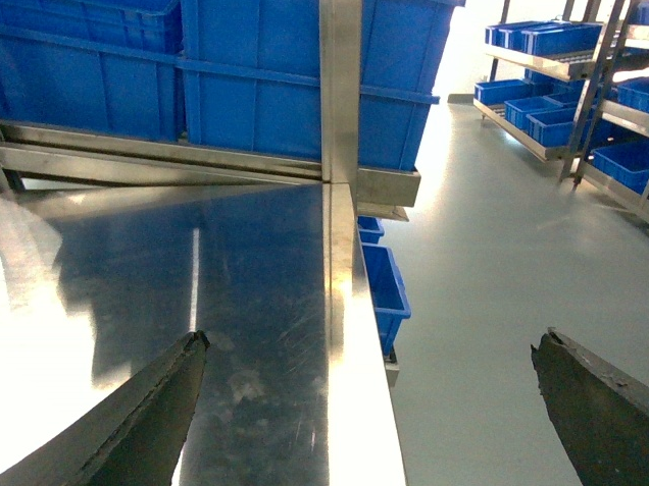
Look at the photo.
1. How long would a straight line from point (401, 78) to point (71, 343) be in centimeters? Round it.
65
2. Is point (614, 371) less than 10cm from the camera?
yes
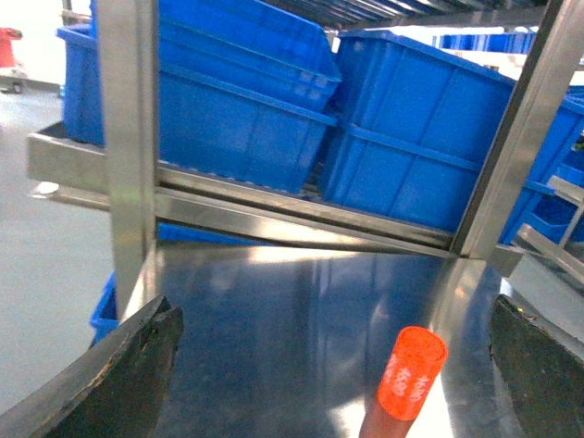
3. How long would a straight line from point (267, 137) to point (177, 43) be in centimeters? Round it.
21
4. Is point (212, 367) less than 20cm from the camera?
no
